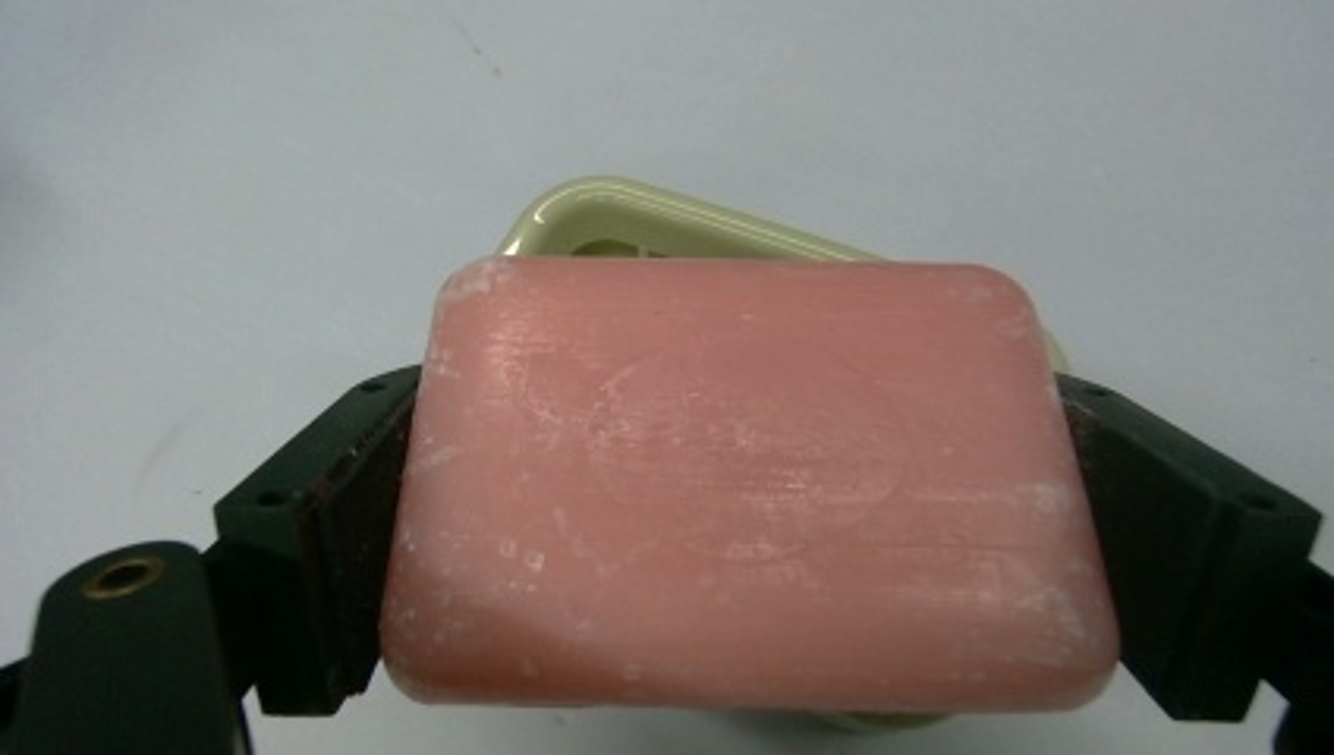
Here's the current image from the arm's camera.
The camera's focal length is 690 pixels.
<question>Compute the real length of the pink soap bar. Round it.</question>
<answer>I'd put the pink soap bar at 7 centimetres.</answer>
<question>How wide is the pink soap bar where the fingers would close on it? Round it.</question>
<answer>Approximately 5 centimetres.</answer>
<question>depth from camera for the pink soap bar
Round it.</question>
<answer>Roughly 7 centimetres.</answer>
